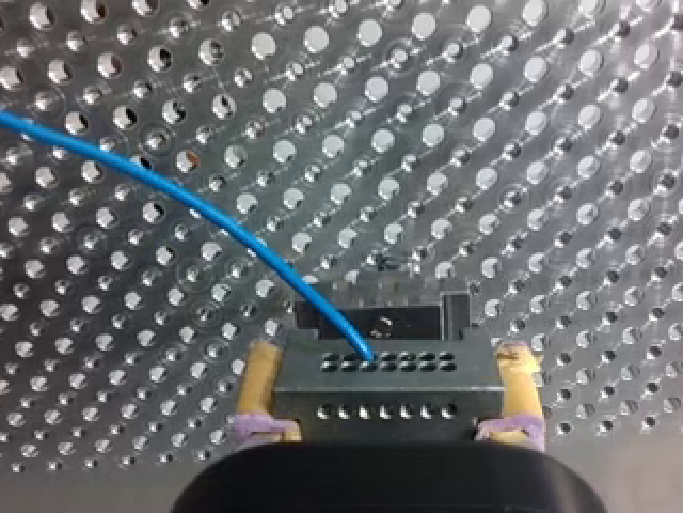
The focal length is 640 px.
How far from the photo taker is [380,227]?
0.931ft

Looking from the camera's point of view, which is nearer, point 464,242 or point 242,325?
point 464,242

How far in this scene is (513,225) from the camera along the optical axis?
27.8 centimetres

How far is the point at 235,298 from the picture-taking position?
304 mm

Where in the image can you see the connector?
(387, 387)

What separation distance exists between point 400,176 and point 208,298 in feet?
0.352

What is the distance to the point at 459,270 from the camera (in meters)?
0.289

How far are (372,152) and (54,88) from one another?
0.131 m

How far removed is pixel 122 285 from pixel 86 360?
0.043 m

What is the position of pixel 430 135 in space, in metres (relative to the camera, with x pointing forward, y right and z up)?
(0.266, 0.037, 0.050)

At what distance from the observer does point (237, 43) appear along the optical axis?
0.259 metres

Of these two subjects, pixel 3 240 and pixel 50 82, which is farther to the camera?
pixel 3 240

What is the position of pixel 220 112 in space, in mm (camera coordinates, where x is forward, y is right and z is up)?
(271, -49, 59)

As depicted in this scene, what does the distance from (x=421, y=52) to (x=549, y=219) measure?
3.52 inches

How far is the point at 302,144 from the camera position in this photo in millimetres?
272

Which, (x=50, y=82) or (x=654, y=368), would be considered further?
(x=654, y=368)

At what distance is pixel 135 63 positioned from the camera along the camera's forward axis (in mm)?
265

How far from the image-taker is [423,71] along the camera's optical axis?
0.256 metres
